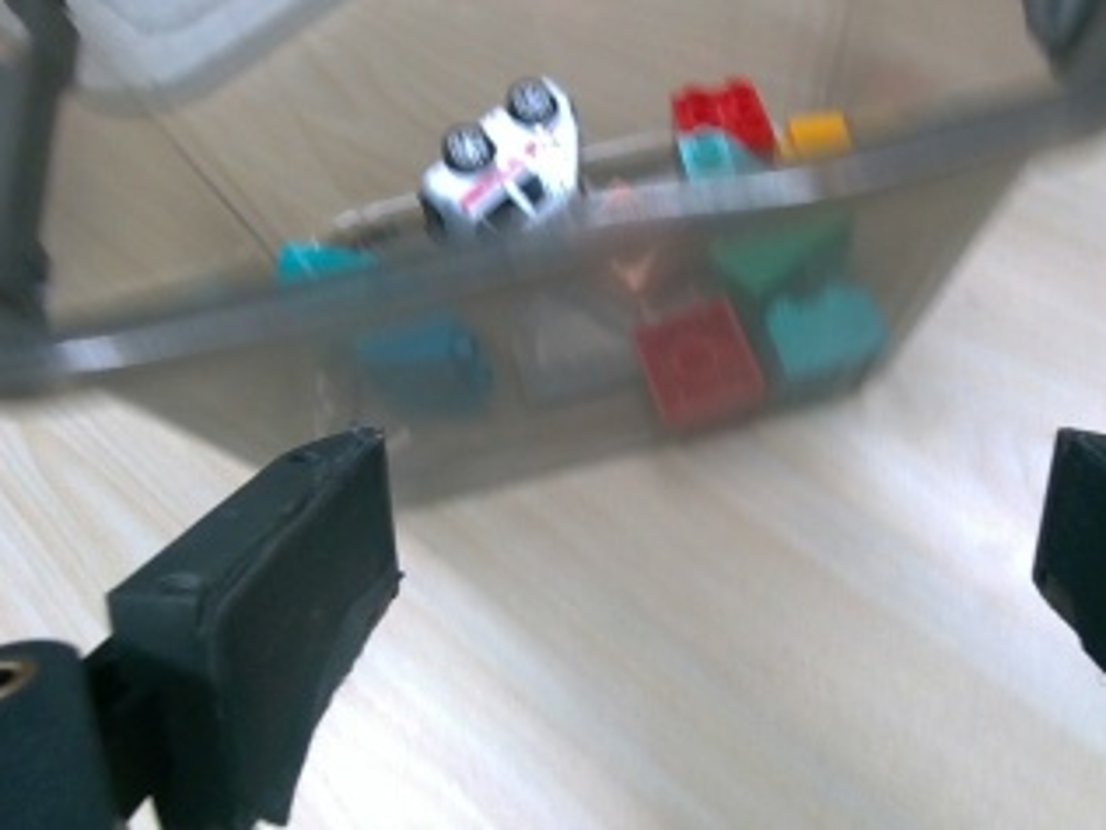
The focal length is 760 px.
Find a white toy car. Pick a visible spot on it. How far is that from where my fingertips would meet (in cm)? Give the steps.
Where the fingertips would meet: at (709, 453), depth ~ 11.2 cm
White toy car: at (505, 180), depth ~ 24.1 cm
Ahead = object depth - fingertip depth = 24.1 - 11.2 = 12.9 cm
Right of the fingertips ~ -5.4 cm
Down from the fingertips ~ -7.9 cm
Total distance = sqrt(ahead**2 + right**2 + down**2) = sqrt(12.9**2 + (-5.4)**2 + (-7.9)**2) = 16.1 cm
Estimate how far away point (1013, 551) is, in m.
0.223
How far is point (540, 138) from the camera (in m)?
0.248
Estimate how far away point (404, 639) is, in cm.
22.0
